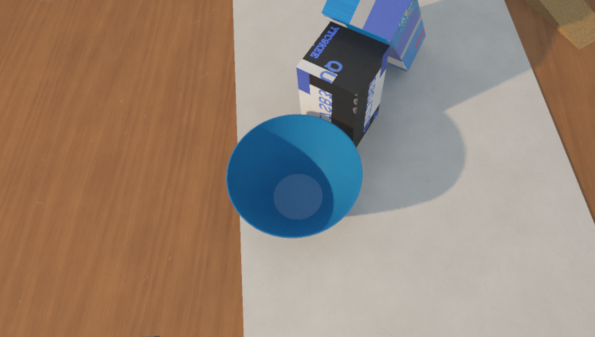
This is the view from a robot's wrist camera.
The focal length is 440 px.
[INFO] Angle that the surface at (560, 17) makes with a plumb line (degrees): 79
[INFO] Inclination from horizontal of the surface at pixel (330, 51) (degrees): 0
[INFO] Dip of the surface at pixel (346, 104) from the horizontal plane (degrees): 90
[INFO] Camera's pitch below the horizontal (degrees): 64
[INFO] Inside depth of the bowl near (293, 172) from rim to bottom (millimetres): 52
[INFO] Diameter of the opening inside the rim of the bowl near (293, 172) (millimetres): 109
